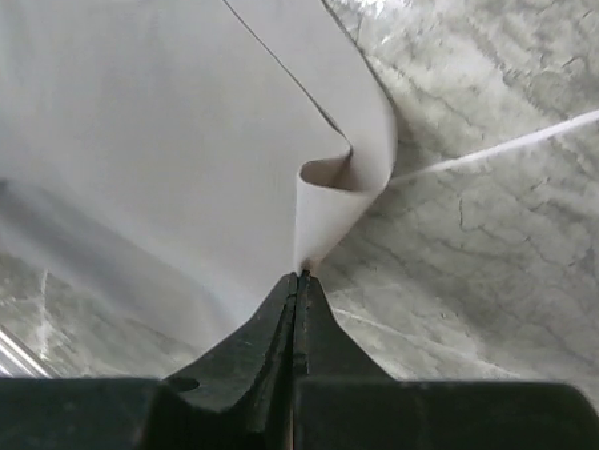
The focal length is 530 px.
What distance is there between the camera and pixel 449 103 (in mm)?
129

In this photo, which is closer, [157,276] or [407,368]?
[407,368]

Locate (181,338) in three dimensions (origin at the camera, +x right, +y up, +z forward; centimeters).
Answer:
(-5.5, -5.3, 24.6)

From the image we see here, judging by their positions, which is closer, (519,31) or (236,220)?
(519,31)

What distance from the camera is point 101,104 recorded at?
191mm

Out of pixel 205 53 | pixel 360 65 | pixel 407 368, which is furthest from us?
pixel 407 368

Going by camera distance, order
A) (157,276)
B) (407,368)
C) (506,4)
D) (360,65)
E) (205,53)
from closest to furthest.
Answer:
1. (506,4)
2. (360,65)
3. (205,53)
4. (407,368)
5. (157,276)

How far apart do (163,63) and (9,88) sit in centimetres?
8.6

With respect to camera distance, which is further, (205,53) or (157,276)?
(157,276)

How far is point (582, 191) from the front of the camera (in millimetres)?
125

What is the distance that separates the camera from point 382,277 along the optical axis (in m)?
0.169

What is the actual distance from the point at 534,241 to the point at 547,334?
3.2 centimetres

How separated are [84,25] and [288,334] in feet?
0.438

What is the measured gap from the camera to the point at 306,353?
8.9 centimetres

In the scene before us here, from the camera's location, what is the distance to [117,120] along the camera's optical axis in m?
0.190

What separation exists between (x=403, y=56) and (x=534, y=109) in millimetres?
34

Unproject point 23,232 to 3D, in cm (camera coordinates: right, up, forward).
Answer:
(-13.8, -0.4, 26.5)

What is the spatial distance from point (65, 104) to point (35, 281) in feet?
0.404

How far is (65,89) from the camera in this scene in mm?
196

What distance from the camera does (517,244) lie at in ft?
0.461

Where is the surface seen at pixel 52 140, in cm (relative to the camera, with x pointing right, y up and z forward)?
(-10.0, 3.4, 21.5)

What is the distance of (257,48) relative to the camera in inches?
5.74

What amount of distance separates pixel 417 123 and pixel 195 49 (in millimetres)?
70
